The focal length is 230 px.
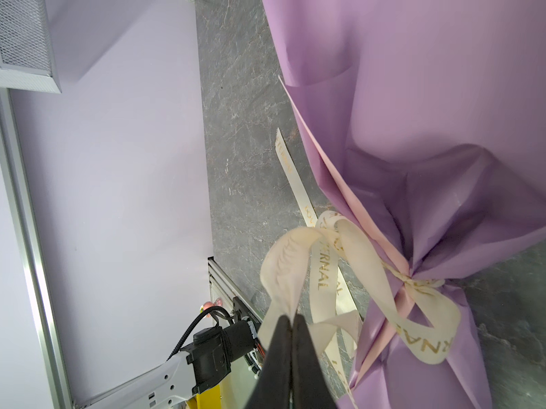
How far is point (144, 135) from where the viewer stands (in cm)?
62.7

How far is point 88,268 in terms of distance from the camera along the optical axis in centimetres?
62.1

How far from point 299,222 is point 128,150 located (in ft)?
1.70

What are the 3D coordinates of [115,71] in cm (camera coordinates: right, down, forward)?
(-37.8, -30.2, 57.7)

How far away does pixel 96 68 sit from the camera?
56.1 centimetres

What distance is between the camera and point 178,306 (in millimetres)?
749

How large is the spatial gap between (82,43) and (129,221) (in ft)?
1.31

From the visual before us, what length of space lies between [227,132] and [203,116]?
17.2cm

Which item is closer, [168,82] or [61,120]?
[61,120]

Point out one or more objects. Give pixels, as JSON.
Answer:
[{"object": "cream printed ribbon", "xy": [320, 273]}]

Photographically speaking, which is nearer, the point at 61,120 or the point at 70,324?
the point at 61,120

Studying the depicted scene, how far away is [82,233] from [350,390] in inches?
26.58

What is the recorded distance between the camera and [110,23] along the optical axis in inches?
21.99

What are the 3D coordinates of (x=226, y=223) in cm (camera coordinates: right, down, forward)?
(-11.7, 4.6, 60.4)

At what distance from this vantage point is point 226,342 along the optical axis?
17.87 inches

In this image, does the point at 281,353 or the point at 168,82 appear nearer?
the point at 281,353

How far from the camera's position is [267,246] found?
0.43 metres

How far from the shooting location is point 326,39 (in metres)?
0.18
